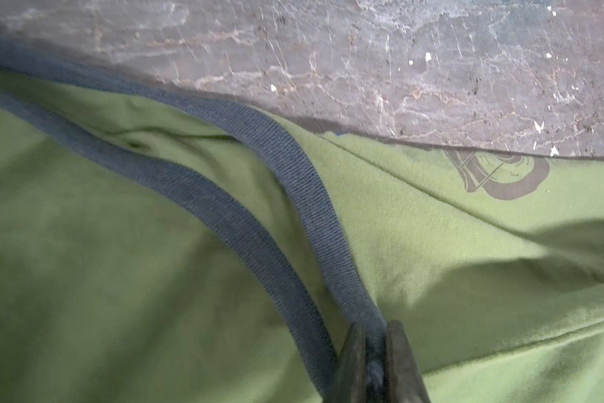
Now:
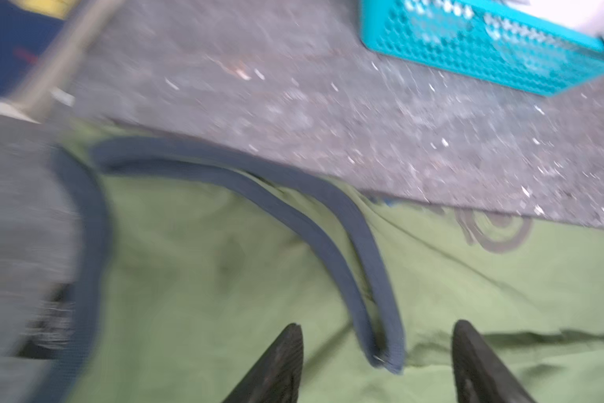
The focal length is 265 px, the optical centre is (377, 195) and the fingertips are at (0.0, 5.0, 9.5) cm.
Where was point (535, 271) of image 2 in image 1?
[557, 216]
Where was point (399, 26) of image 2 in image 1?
out of view
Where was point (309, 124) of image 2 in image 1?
[181, 18]
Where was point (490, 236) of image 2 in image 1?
[498, 177]
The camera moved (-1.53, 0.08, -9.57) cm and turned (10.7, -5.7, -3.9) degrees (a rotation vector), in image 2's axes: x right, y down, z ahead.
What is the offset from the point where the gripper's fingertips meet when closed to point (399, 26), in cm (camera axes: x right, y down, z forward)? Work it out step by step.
Match in image 1: out of view, so can't triangulate
Depth by eye: about 26.4 cm
Right of the camera: about 2.2 cm
Down from the camera: about -15.7 cm
Offset = (right, down, depth) - fingertips = (2.2, -15.7, 26.4) - (0.0, 5.0, 9.5) = (2.2, -20.7, 16.9) cm
Would the fingertips close on that exact spot? no
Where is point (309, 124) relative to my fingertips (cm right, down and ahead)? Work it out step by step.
Match in image 1: (181, 18)
Lens distortion: small
Corrected for the turn = (181, 18) rotated by (-10.7, 5.7, 3.9) degrees = (244, 80)
Shift in x = 244 - 309 = -65 px
Pixels from centre = 244 - 377 = -133 px
Depth = (focal length * move right - pixels from centre * move ahead) / shift = (265 * (-1.53) - (-133) * (-9.57)) / (-65) = (-405.45 - 1272.81) / (-65) = -1678.26 / (-65) = 25.8 cm
Right of the camera: about -6.6 cm
Down from the camera: about -6.5 cm
Offset = (right, down, depth) - fingertips = (-6.6, -6.5, 25.8) - (0.0, 5.0, 9.5) = (-6.6, -11.5, 16.3) cm
Would the fingertips close on that exact spot? no
